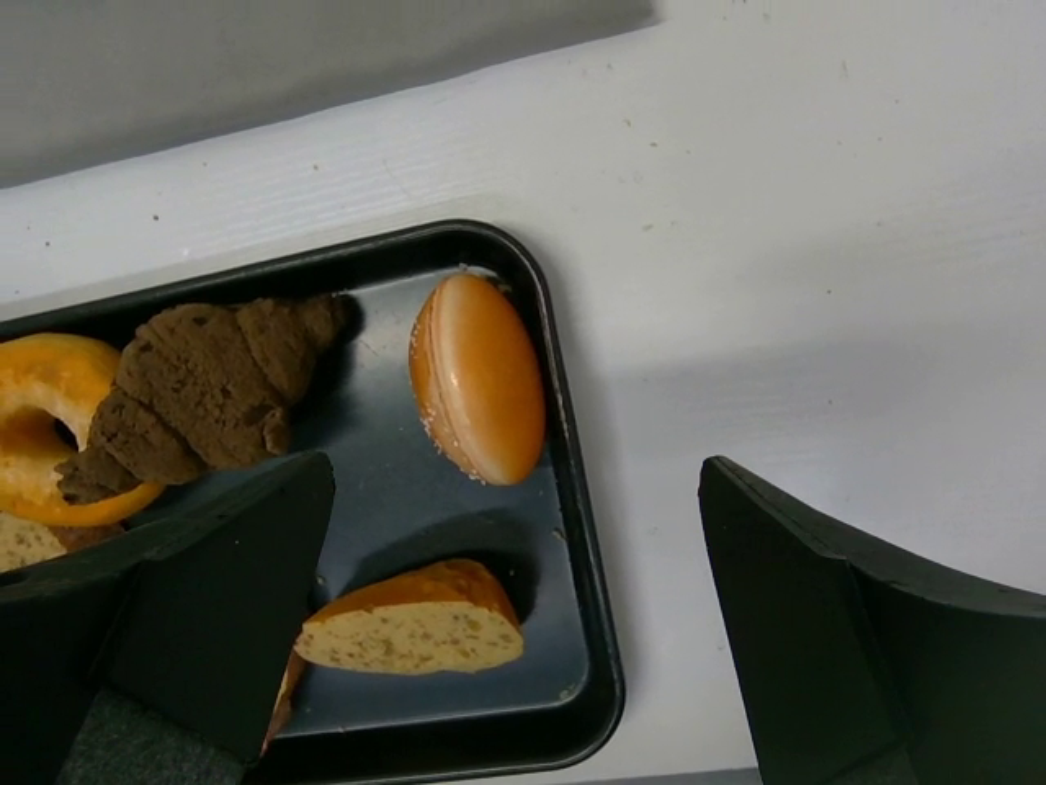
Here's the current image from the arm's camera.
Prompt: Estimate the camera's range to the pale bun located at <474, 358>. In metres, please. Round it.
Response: 0.23 metres.

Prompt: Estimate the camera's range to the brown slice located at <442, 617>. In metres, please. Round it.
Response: 0.26 metres.

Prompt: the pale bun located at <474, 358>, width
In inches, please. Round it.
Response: 2 inches.

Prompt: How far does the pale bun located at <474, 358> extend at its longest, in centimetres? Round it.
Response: 8 centimetres.

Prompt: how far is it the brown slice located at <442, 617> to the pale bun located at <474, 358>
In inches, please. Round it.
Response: 4 inches.

